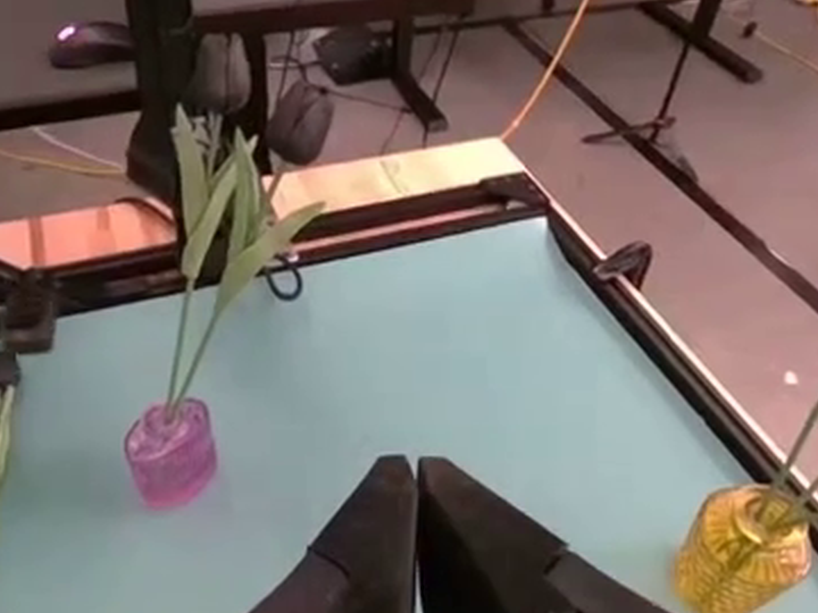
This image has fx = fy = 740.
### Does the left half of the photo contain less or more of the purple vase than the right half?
more

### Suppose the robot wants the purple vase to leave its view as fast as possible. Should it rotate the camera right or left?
right

